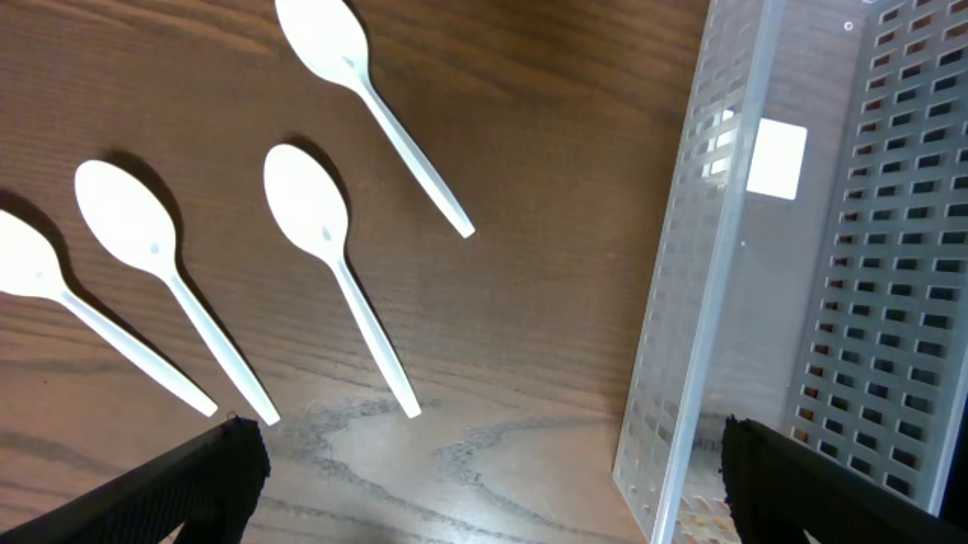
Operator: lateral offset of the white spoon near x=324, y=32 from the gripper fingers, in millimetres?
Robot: 88 left
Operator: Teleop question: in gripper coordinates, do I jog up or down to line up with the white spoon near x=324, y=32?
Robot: up
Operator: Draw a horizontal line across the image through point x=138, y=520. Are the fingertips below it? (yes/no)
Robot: no
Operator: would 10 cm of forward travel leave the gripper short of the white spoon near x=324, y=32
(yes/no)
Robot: yes
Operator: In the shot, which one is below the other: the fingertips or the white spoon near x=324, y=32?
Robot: the fingertips
